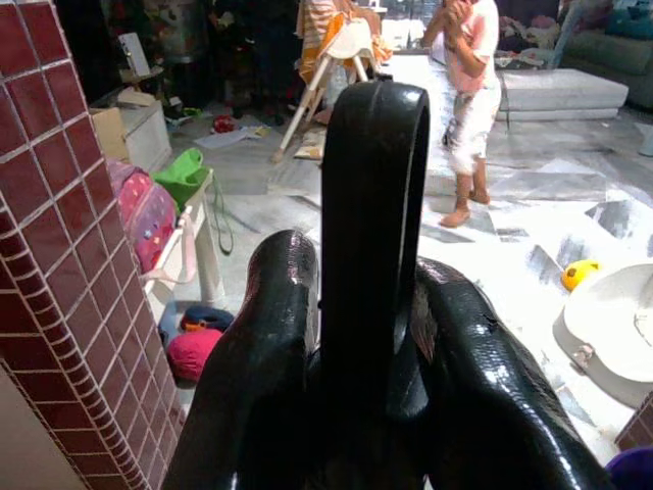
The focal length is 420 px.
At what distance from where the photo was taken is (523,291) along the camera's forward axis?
4.182 feet

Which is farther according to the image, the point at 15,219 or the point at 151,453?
the point at 151,453

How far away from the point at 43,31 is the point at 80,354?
0.301 metres

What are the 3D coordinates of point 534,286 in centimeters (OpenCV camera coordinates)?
(64.1, 13.1, 129.3)

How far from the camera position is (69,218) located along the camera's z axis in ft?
1.303

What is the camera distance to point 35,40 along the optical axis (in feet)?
1.154

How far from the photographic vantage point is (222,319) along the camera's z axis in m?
1.123

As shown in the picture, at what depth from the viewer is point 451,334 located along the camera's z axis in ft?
0.210

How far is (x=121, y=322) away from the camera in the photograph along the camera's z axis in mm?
503

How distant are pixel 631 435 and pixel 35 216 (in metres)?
1.081

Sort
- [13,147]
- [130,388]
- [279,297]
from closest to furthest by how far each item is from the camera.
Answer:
[279,297]
[13,147]
[130,388]

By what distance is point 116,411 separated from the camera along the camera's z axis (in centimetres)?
48.2

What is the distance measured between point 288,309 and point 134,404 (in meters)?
0.557

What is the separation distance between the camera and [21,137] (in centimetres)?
33.1

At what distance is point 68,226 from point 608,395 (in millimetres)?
1141

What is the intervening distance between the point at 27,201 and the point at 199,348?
725mm

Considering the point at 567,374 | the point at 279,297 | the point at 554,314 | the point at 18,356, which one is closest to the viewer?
the point at 279,297

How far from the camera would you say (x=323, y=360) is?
0.065 meters

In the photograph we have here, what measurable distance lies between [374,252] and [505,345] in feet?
0.081

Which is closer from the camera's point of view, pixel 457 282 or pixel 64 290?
pixel 457 282

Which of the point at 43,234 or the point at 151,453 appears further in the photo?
the point at 151,453

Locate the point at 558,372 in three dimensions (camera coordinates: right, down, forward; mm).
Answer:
(571, 318, 1027)

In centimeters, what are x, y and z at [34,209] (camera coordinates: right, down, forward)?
(-24.6, -2.9, 34.3)
